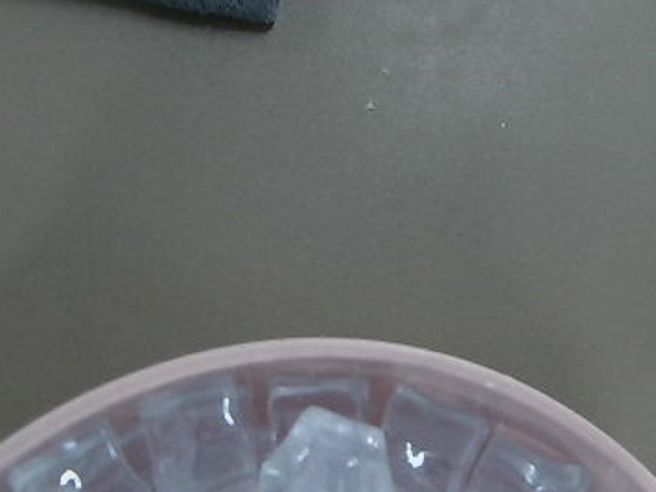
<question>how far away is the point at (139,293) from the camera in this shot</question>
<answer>26.1 centimeters.</answer>
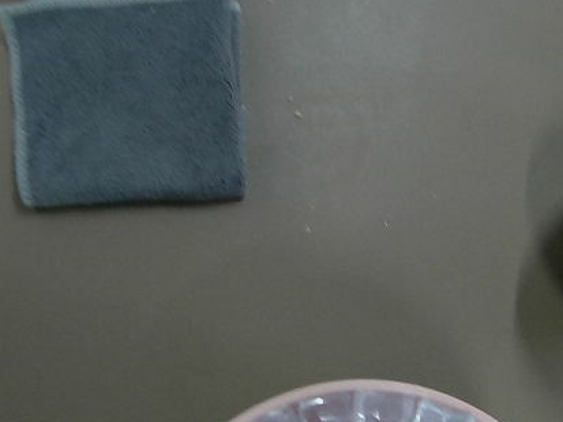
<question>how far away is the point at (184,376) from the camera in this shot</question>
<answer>33.6 centimeters.</answer>
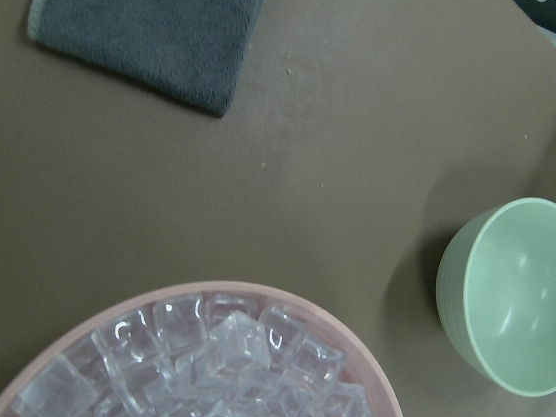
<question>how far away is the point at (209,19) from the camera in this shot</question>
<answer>29.1 centimeters.</answer>
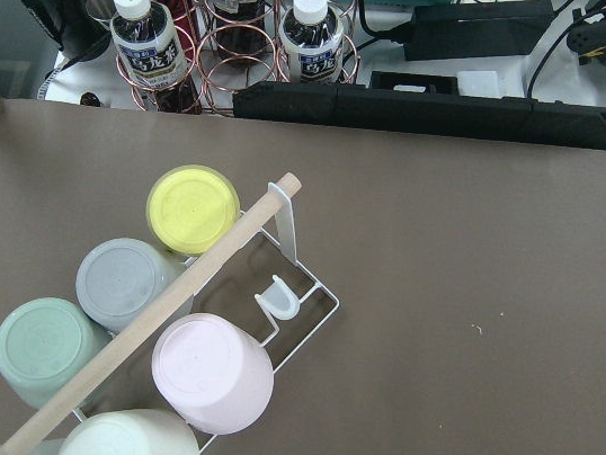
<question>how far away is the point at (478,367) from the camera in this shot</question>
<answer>47.1 centimeters.</answer>
